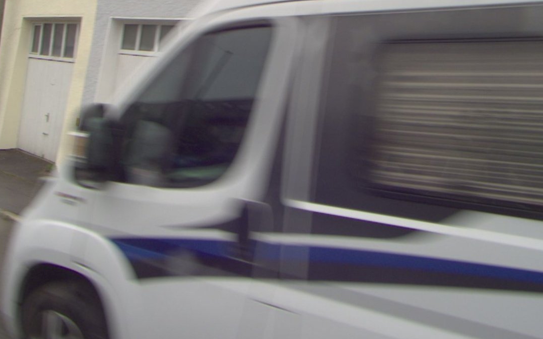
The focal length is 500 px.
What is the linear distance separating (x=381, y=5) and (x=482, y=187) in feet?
2.22

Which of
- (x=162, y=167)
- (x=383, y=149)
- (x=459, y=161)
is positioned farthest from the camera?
(x=162, y=167)

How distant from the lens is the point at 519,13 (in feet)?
4.77

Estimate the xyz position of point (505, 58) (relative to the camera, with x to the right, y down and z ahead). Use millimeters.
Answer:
(713, -326, 1516)

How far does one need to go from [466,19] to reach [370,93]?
0.38m

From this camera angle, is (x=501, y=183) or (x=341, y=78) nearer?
(x=501, y=183)

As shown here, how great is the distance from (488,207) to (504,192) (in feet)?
0.23

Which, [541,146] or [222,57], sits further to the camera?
[222,57]

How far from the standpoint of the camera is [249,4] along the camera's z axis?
1.99m

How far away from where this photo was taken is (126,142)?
2.31 m

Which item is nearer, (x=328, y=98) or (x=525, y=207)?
(x=525, y=207)

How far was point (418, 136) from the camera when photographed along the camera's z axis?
1733 millimetres

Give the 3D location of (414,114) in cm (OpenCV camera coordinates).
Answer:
(48, -18, 166)

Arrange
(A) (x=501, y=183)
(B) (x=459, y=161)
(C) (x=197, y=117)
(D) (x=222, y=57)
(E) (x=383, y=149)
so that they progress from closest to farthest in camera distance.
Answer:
(A) (x=501, y=183) < (B) (x=459, y=161) < (E) (x=383, y=149) < (D) (x=222, y=57) < (C) (x=197, y=117)

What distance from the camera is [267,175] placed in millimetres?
1835

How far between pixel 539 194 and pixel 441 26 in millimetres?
576

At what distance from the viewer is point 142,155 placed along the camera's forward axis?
2306mm

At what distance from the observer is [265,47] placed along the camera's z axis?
2.03 m

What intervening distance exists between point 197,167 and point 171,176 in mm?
122

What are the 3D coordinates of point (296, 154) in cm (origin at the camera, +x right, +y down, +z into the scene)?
(9, -5, 173)

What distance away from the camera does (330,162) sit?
172 cm

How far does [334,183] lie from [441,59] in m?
0.53

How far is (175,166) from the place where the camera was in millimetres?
2249
